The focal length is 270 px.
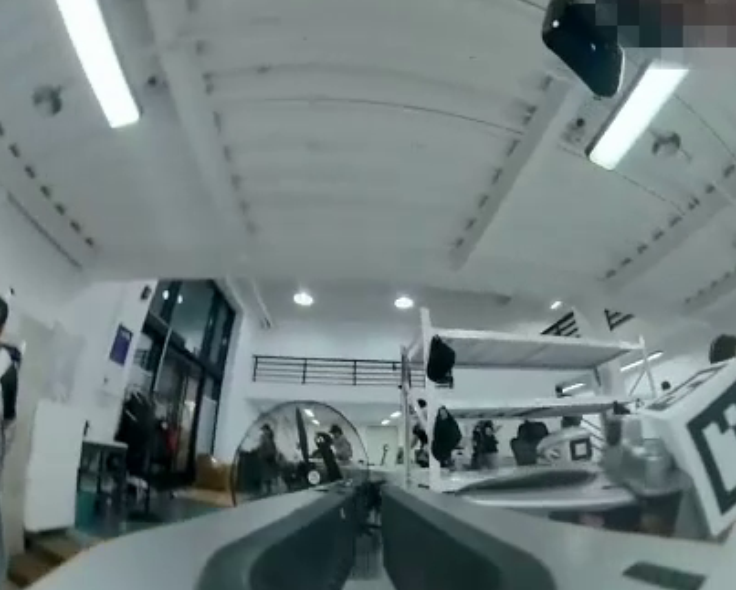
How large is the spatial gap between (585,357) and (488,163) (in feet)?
5.57

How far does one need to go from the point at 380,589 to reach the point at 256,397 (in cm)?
658.3

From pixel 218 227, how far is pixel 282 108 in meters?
1.20

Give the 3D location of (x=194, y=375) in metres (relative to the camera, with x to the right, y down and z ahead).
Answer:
(-3.541, 1.506, 4.876)

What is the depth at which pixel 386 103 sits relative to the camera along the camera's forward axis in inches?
58.11

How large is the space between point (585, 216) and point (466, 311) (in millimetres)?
5218

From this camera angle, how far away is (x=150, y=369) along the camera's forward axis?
3.62 m

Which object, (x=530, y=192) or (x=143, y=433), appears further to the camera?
(x=143, y=433)

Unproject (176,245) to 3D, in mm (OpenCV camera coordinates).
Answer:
(-1813, -538, 2372)

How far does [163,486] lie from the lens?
3.02 m

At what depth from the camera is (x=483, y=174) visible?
1849 millimetres

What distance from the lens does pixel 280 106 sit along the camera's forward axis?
4.840ft

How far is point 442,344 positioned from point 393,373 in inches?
254.54

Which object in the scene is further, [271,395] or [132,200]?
[271,395]

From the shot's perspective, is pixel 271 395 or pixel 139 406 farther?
pixel 271 395

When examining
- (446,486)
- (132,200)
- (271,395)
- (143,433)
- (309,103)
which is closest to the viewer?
(446,486)

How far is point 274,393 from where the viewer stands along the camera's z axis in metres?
6.97

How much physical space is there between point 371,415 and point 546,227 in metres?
6.18

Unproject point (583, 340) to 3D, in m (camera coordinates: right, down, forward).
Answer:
(1.547, 0.262, 1.675)

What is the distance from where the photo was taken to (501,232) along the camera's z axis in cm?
230.9

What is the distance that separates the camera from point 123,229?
210.7 cm

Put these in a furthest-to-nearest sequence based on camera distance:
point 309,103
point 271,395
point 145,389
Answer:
point 271,395, point 145,389, point 309,103

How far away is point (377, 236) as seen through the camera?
2.43 m
